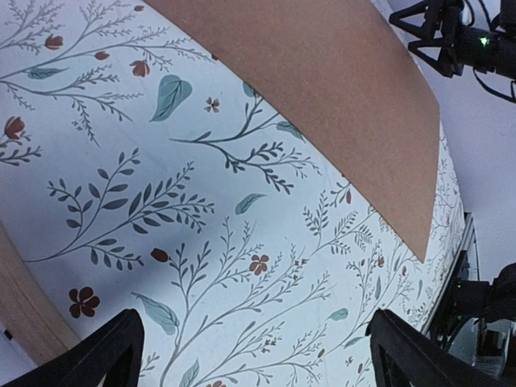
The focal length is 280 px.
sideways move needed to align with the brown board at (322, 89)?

Just about 0.056 m to the right.

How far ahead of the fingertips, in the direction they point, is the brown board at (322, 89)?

0.172 m ahead.

